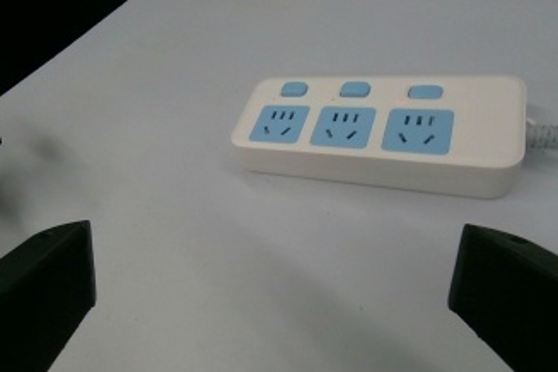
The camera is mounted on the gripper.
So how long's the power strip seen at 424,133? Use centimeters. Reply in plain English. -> The physical length of the power strip seen at 424,133 comes to roughly 16.2 centimeters.
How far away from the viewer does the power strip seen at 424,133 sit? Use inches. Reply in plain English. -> Along the camera's viewing axis, the power strip seen at 424,133 is 8.1 inches out.
